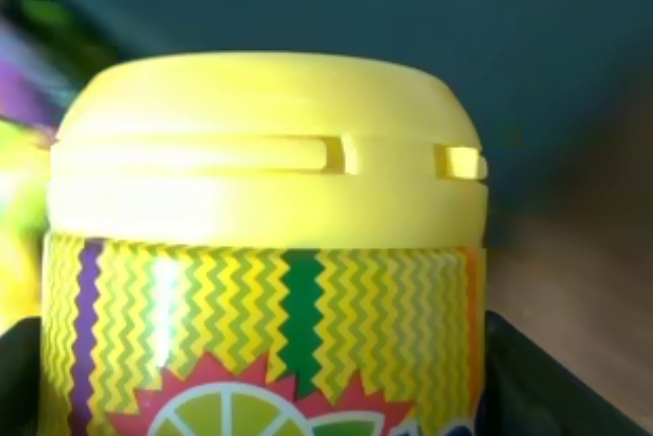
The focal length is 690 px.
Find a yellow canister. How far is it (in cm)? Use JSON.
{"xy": [264, 270], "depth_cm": 6.3}
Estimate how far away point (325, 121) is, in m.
0.066
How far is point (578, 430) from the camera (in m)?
0.064
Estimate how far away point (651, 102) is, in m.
0.257
